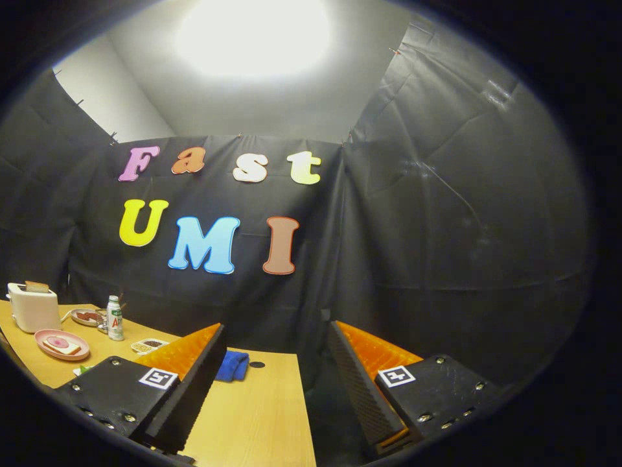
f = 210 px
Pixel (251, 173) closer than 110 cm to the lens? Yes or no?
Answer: yes
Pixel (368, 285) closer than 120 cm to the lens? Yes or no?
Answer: yes
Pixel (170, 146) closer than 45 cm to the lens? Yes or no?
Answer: no
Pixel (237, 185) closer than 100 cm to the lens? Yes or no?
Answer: yes
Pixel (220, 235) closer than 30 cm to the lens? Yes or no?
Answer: no
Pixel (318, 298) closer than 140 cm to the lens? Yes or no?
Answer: yes
